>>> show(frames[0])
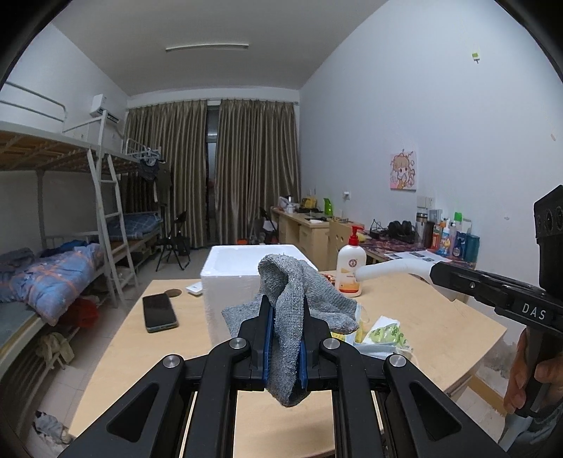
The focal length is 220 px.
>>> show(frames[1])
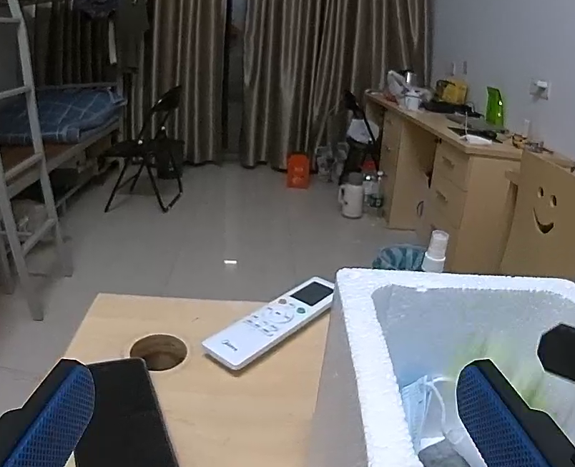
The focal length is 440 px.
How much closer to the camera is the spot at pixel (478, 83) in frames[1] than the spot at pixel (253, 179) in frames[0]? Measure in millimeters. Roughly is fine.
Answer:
1131 mm.
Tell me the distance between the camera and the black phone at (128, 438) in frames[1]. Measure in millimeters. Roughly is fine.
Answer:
Around 304 mm.
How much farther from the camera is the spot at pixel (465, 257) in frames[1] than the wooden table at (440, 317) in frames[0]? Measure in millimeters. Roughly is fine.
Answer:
1298 mm.
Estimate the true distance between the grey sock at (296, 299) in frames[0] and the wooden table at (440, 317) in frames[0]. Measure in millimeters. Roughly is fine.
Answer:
Around 549 mm.
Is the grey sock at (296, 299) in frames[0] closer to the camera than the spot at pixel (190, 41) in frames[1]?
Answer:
Yes.
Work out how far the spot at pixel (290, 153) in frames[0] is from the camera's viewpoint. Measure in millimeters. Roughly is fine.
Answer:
Around 3741 mm.
